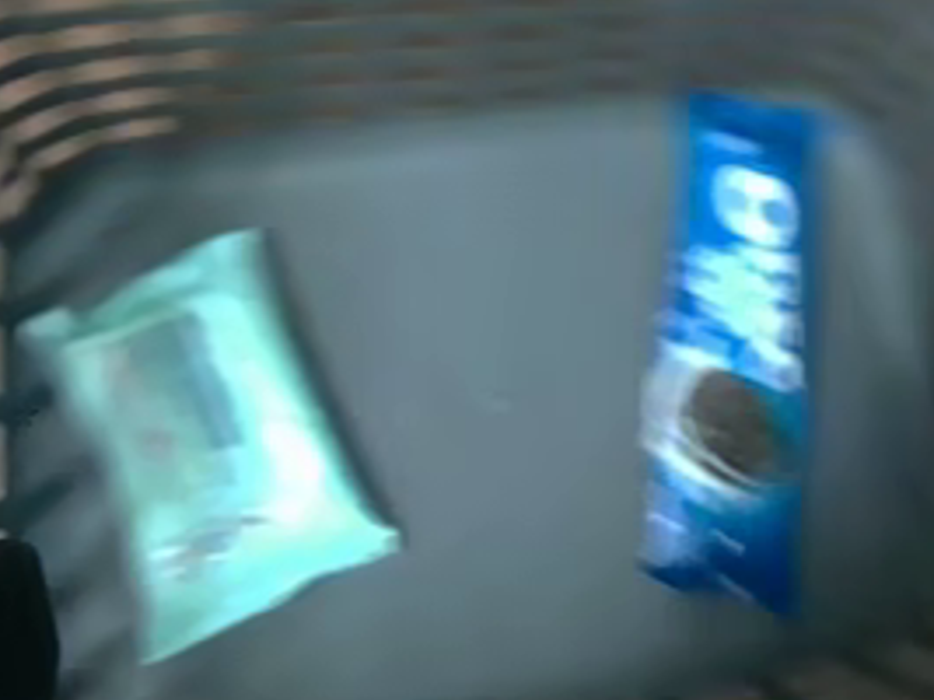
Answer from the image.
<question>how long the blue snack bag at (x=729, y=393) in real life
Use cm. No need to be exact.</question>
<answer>Estimated 20 centimeters.</answer>
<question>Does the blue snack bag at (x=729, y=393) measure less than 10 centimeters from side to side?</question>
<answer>yes</answer>
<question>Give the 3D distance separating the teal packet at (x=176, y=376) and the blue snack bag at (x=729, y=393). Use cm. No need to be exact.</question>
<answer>About 20 centimeters apart.</answer>
